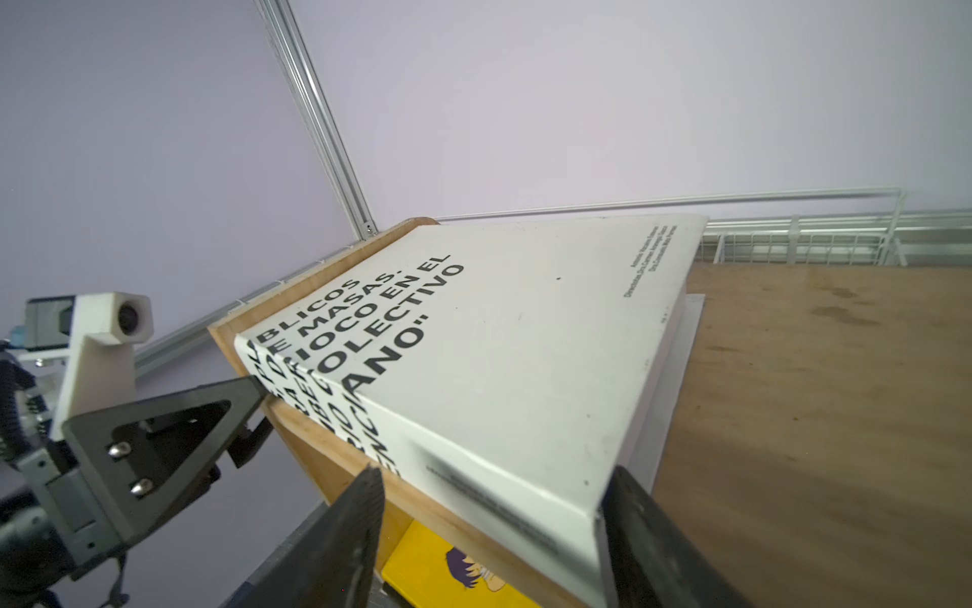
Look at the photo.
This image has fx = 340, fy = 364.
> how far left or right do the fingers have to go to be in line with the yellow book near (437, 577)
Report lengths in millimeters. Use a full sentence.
The lateral move that lines the hand up with the yellow book near (437, 577) is 43 mm to the left.
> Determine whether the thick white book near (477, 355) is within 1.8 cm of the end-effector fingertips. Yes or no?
no
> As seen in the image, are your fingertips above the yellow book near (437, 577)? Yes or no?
Yes.
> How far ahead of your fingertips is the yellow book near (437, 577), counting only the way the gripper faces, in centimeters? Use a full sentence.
Moving straight along its axis, the tool tip reaches the level of the yellow book near (437, 577) after 9.2 cm.
